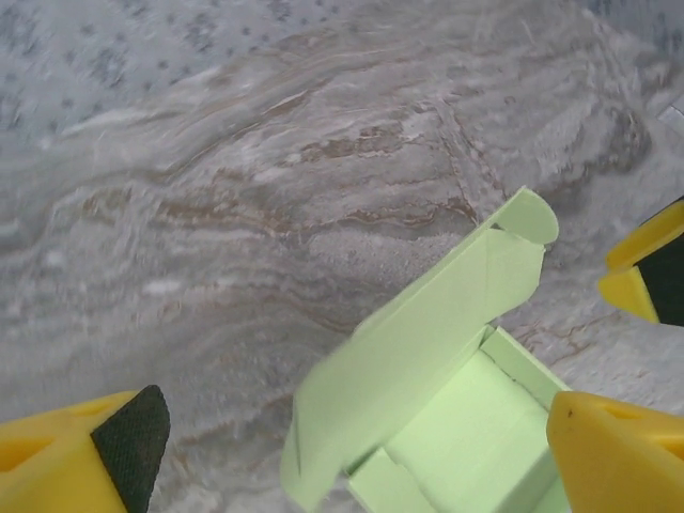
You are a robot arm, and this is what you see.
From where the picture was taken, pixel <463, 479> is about 29.7 centimeters away.
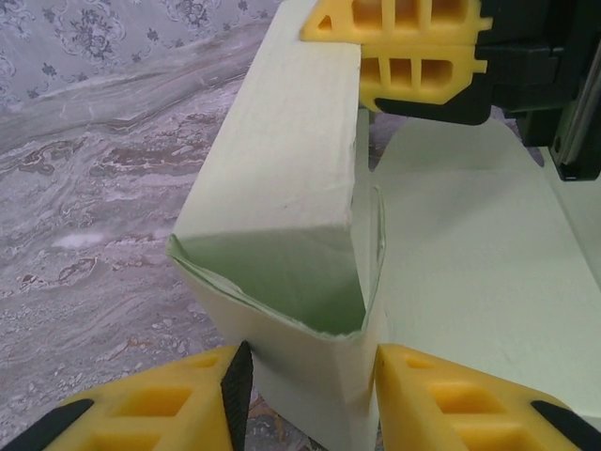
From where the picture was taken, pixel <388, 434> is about 7.9 centimeters away.
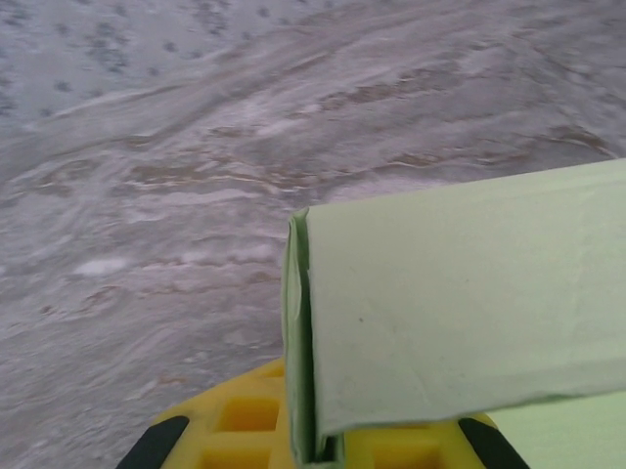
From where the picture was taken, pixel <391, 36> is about 37.6 centimeters away.
